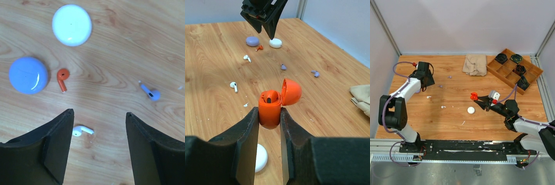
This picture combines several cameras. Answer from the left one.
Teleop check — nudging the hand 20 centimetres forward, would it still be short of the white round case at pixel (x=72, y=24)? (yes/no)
no

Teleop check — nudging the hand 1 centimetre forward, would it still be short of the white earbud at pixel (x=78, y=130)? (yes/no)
yes

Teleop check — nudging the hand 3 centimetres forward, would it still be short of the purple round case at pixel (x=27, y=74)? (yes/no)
yes

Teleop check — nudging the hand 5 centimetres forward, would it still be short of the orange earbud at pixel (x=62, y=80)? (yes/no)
yes

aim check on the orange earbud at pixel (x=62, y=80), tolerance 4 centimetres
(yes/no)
no

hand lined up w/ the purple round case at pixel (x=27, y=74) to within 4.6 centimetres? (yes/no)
no

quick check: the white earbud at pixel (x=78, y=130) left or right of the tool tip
left

